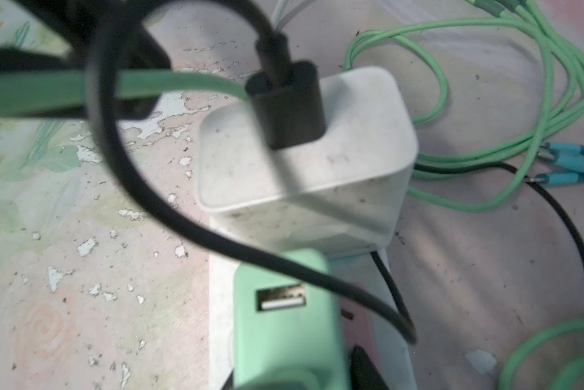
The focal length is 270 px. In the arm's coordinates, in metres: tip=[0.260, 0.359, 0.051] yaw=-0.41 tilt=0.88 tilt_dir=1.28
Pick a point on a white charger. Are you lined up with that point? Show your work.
White charger: pixel (306, 176)
Going straight down, the gripper lands at: (307, 354)
Error right in the image ≈ 0.010 m
Error up in the image ≈ 0.042 m
Image right, in the arm's axes = (cos(yaw), sin(yaw)) = (cos(-0.41), sin(-0.41)) = (0.917, -0.399)
Image up, in the arm's axes = (-sin(yaw), cos(yaw)) = (0.399, 0.917)
Move = error right × image right + error up × image up = 0.010 × (0.917, -0.399) + 0.042 × (0.399, 0.917) = (0.026, 0.035) m
New position = tip + move = (0.260, 0.359) + (0.026, 0.035) = (0.286, 0.394) m
Length of the move = √(0.026² + 0.035²) = 0.044 m
Lined up (within 0.02 m)? 0.044 ≥ 0.02, so no
